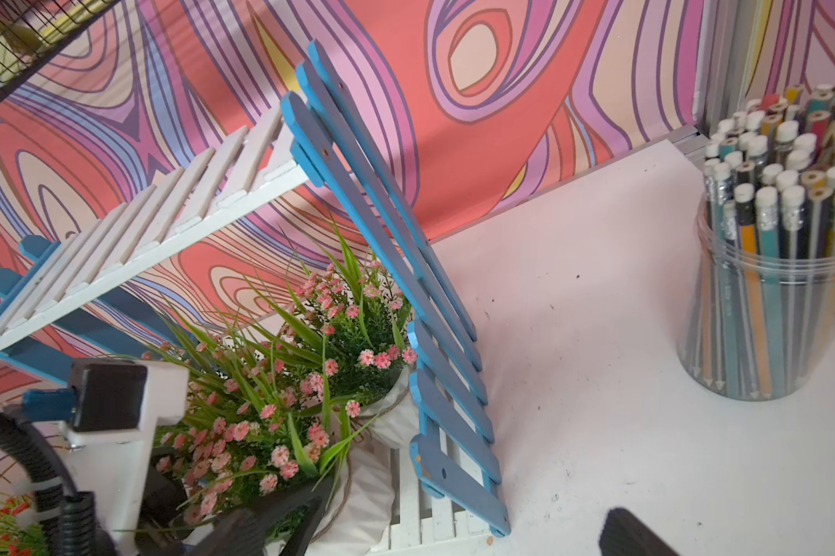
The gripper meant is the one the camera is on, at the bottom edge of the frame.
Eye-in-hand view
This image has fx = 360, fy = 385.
To center the pencil cup @ 772,308 on the tool axis, the gripper moves 193 millimeters right and 2 millimeters up.
The fingertips would draw level with the pencil cup @ 772,308 after a forward move of 128 millimeters.
